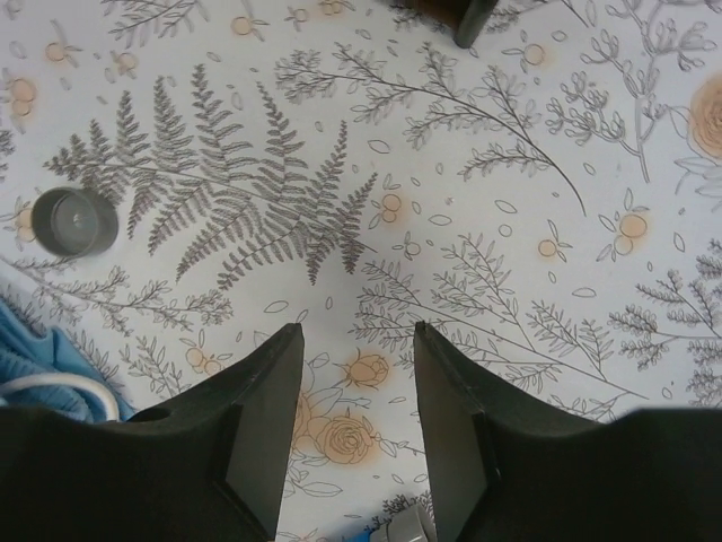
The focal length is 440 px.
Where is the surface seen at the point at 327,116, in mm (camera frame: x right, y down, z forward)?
(-16, -74, 207)

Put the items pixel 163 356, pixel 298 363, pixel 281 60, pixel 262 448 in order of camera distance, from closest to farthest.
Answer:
pixel 262 448, pixel 298 363, pixel 281 60, pixel 163 356

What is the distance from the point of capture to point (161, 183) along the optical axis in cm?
21.2

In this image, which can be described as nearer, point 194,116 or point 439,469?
point 439,469

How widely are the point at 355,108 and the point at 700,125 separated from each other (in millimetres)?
162

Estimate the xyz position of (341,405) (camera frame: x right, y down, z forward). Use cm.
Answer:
(-1.0, 6.6, 22.7)

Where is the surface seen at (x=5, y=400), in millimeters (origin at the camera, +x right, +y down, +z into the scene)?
(-159, 56, 196)

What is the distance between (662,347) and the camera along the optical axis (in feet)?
0.723

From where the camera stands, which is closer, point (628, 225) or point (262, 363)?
point (262, 363)

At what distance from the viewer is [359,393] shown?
0.226m

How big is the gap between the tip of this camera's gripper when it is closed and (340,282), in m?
0.071

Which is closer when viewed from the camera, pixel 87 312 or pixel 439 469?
pixel 439 469

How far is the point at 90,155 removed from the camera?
8.30 inches

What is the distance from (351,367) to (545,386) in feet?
0.325

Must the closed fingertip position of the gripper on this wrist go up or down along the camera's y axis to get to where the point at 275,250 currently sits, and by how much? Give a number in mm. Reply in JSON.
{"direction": "up", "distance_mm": 32}

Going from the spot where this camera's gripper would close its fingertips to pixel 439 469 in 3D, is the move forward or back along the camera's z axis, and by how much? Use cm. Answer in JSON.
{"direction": "back", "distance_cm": 5.0}

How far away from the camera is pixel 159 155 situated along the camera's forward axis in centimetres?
21.0

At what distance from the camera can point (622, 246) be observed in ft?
0.701

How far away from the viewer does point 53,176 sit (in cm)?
21.2

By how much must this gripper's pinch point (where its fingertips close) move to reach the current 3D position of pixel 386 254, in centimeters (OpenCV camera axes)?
(1.3, -2.9, 6.7)

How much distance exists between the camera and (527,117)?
20.6 centimetres

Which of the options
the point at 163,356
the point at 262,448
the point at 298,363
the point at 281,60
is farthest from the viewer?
the point at 163,356

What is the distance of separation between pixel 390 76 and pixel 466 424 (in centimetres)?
17.6

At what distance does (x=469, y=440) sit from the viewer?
0.233ft

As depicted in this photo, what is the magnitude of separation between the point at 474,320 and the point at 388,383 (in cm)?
5.3

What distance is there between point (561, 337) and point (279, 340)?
157 millimetres

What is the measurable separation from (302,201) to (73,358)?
5.52 inches
